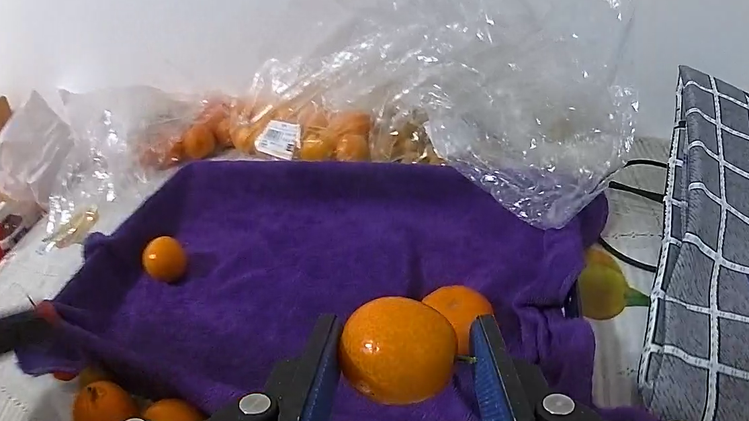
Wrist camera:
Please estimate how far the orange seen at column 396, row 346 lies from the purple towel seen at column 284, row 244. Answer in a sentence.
The purple towel seen at column 284, row 244 lies at a distance from the orange seen at column 396, row 346 of about 21.4 centimeters.
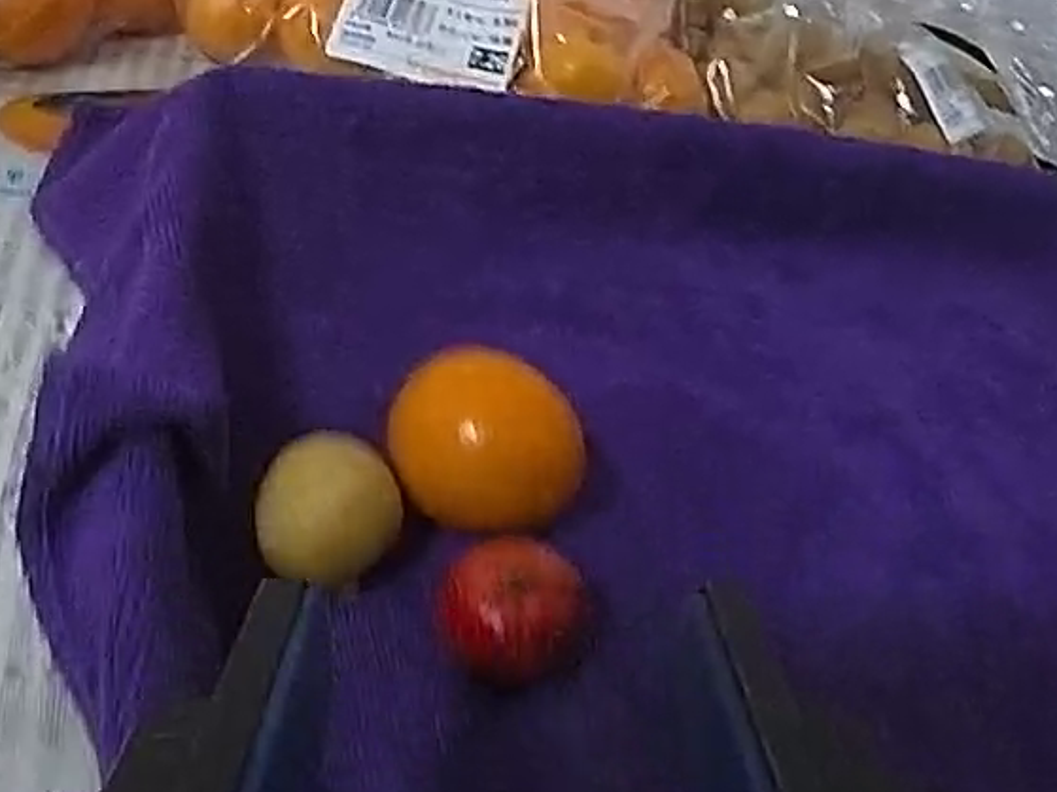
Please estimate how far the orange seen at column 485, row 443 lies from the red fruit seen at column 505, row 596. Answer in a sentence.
The red fruit seen at column 505, row 596 lies at a distance from the orange seen at column 485, row 443 of about 2.8 centimeters.
